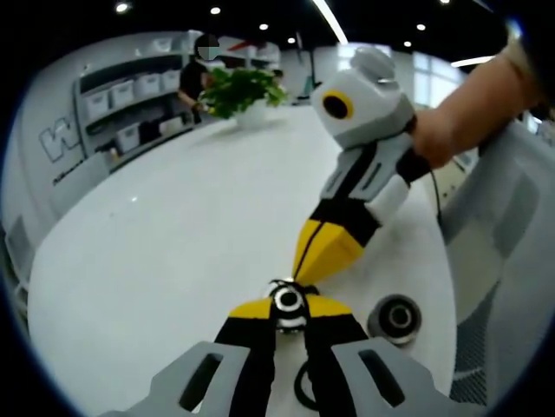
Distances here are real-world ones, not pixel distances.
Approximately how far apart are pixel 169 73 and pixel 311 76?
159.7cm

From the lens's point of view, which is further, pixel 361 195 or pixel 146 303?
pixel 146 303

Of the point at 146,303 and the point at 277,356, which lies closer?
the point at 277,356

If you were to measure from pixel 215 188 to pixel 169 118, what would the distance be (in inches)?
104.63

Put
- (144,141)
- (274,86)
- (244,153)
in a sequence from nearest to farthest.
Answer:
(244,153) → (274,86) → (144,141)

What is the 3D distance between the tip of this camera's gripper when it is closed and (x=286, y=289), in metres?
0.009

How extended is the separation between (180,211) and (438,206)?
0.395 metres

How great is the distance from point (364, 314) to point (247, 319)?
0.095 m

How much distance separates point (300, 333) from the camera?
0.117 meters

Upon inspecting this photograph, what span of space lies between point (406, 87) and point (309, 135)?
4.700m

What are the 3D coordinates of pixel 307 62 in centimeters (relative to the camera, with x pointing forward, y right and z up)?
(332.1, 55.0, 361.8)

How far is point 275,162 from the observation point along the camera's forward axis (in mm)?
375

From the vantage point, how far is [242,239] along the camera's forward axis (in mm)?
203

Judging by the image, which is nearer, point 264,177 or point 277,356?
point 277,356

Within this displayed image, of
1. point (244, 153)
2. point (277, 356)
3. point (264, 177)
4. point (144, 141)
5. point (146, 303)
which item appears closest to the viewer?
point (277, 356)

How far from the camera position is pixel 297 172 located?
1.076ft

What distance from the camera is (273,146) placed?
1.551 feet

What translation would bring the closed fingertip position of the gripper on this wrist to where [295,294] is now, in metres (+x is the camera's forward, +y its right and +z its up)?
(0.005, 0.004, 0.002)

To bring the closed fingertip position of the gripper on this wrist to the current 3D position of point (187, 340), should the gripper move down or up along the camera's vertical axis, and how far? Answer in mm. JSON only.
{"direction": "down", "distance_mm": 47}

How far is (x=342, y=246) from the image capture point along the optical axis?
0.359 ft

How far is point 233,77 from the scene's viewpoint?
0.568m

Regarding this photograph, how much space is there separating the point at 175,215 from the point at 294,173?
0.216 m

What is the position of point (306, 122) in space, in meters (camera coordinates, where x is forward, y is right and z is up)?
(0.735, 0.096, 0.393)

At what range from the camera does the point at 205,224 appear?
0.230 metres

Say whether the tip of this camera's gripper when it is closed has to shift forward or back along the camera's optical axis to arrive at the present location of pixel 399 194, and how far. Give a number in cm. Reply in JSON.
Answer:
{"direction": "back", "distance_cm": 1.9}

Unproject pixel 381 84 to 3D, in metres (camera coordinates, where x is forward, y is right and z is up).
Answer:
(0.097, 0.071, 0.094)

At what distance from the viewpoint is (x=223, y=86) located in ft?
1.827
